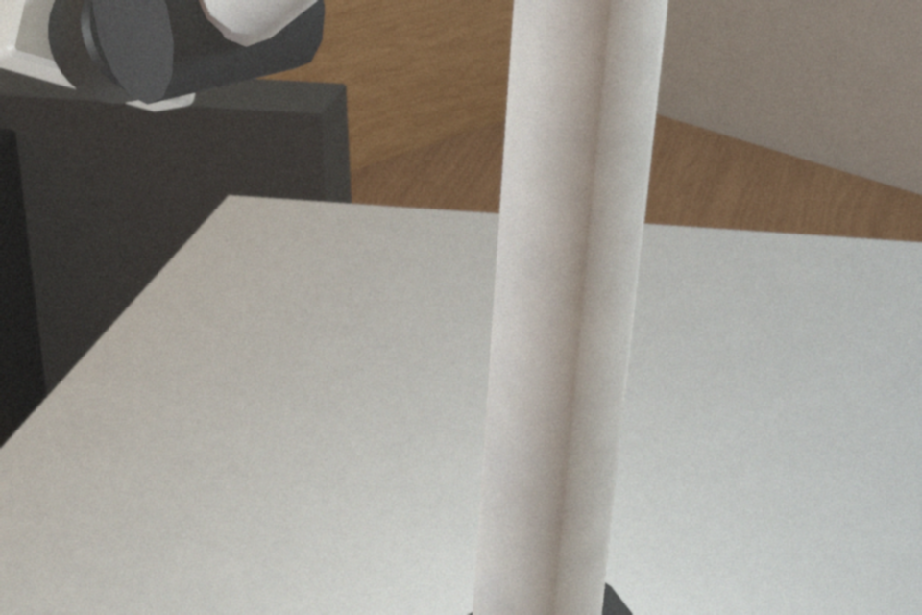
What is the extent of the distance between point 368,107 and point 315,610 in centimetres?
314.1

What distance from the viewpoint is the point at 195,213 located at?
2.970 m

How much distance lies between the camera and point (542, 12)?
68.0 centimetres

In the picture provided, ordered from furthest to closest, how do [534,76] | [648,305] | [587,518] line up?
[648,305] > [587,518] > [534,76]

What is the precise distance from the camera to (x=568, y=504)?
0.774 m

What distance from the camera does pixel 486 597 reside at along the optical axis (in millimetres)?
812

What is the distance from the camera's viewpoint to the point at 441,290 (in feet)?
5.566

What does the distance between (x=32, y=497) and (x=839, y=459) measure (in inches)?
22.29

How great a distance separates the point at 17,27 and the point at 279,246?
2.759 feet

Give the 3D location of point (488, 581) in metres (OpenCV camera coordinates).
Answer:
(0.011, 0.110, 0.807)

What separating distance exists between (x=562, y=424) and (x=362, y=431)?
2.375ft

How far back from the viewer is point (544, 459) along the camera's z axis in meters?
0.764

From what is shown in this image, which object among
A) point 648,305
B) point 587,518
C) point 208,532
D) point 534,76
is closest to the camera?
point 534,76

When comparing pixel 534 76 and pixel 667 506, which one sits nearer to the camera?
pixel 534 76

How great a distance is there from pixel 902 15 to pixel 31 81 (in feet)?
6.181

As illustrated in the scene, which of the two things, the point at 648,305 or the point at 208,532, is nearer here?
the point at 208,532

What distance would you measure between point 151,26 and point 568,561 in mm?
278

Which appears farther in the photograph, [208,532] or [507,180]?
[208,532]

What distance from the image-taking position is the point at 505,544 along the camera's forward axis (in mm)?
790

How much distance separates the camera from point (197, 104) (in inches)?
114.11

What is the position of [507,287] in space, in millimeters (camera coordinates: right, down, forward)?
(17, -7, 741)

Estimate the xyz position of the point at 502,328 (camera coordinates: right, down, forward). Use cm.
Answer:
(1.6, 0.8, 75.1)

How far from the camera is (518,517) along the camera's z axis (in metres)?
0.781
